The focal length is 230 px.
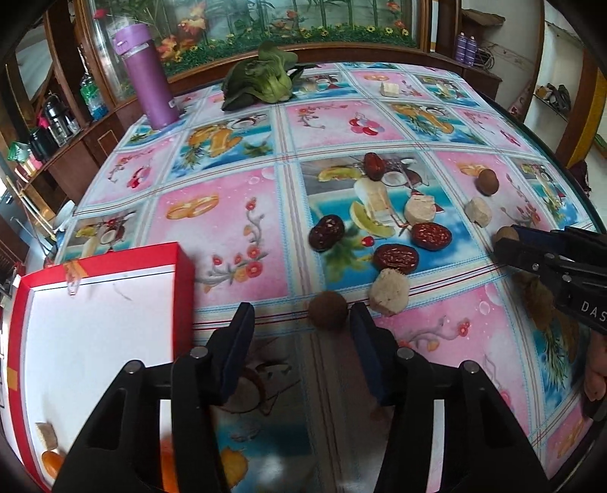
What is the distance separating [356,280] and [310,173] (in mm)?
106

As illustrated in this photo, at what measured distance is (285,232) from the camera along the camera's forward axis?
0.16 metres

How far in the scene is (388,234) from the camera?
0.15 metres

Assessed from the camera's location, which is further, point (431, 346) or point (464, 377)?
point (431, 346)

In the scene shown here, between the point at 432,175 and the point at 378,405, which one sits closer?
the point at 378,405

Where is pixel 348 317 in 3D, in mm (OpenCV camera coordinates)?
(27, 38, 125)

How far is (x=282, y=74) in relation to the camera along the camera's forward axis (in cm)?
26.5

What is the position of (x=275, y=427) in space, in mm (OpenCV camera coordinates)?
(-13, 92, 95)

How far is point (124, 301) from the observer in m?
0.14

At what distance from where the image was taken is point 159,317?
0.13 m

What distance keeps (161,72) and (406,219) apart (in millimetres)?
435

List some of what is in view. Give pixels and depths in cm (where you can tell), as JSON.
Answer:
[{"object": "dark brown round fruit", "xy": [327, 315], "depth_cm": 11.1}, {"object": "purple bottle", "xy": [146, 75]}, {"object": "pale cube", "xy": [390, 90], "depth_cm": 28.8}, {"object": "leafy green vegetable", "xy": [261, 77], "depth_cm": 25.6}, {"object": "red box", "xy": [181, 272], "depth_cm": 12.8}]

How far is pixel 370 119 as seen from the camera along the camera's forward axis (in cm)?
25.0

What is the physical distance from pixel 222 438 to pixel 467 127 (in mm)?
435

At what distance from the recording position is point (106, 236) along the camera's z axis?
185 millimetres

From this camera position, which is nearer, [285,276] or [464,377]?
[464,377]

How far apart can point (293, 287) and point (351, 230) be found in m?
0.06

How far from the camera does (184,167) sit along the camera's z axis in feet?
0.75
